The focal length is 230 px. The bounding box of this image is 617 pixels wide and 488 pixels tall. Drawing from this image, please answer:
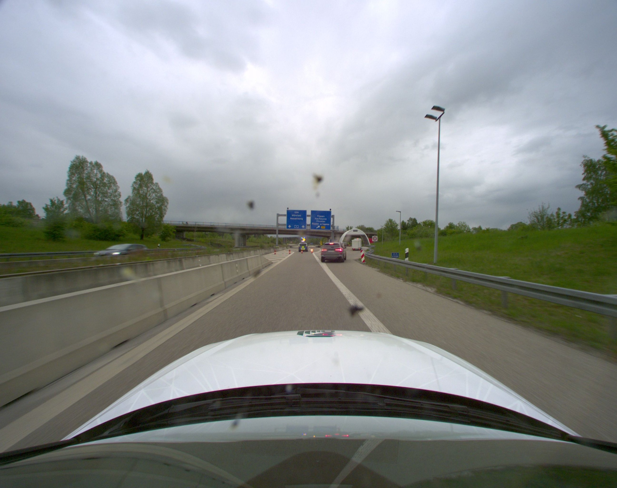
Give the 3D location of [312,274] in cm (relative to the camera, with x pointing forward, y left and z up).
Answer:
(1206, -1, -162)

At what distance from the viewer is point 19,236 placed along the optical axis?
28.1 m

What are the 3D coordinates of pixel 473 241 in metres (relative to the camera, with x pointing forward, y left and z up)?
(22.04, -15.34, 0.12)

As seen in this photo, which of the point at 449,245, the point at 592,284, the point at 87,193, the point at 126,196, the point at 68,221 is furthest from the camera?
the point at 126,196

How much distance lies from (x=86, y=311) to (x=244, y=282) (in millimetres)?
6499

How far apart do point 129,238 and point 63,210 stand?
19467mm

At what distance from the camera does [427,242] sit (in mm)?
31655

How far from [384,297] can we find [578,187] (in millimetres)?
43605

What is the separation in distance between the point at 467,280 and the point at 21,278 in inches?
447

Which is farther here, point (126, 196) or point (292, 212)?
point (292, 212)

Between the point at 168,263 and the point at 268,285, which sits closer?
the point at 268,285

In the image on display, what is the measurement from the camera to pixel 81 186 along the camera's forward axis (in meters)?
38.3

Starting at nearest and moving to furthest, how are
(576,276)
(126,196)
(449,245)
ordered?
(576,276), (449,245), (126,196)

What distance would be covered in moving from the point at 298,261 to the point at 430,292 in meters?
15.3

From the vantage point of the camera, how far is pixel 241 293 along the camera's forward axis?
723 cm

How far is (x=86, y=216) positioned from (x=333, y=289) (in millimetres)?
48895

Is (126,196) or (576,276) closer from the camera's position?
(576,276)

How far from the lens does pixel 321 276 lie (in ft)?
36.2

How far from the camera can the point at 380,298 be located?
6.45 metres

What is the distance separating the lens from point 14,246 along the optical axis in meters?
22.8

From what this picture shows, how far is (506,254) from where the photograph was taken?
14215 mm

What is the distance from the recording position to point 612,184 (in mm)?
11481

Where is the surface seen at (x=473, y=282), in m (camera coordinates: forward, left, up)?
(6.28, -4.36, -1.06)
